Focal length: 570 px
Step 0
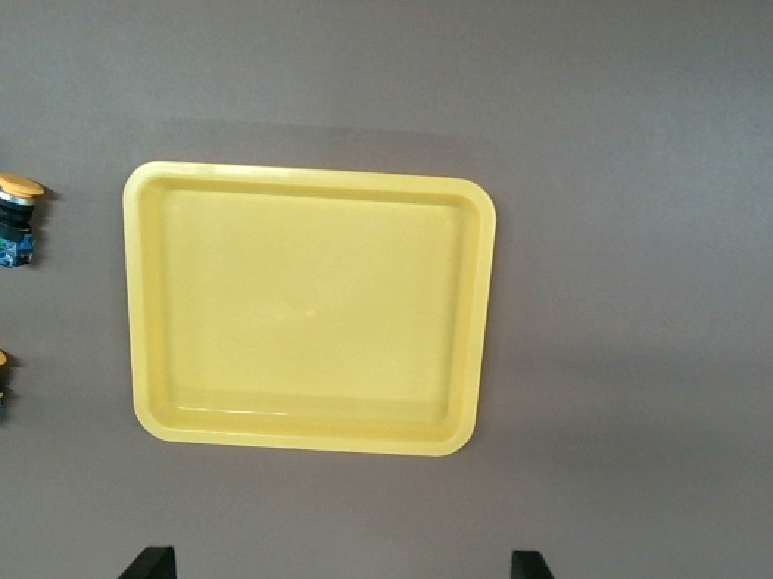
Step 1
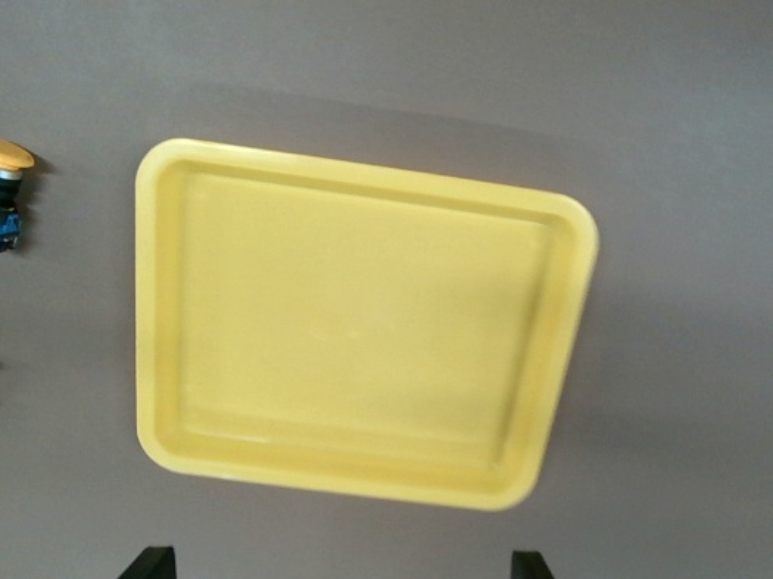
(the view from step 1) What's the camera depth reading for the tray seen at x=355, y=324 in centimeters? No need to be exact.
It's about 46 centimetres away.

